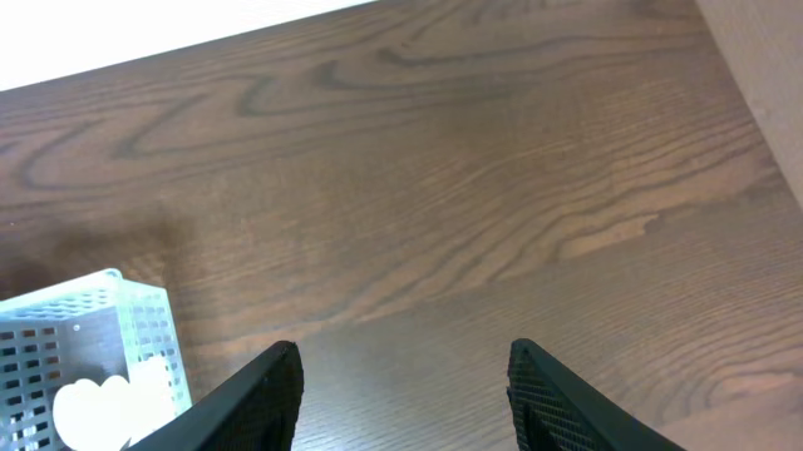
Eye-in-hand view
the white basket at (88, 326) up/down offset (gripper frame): down: 186 mm
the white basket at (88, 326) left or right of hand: left
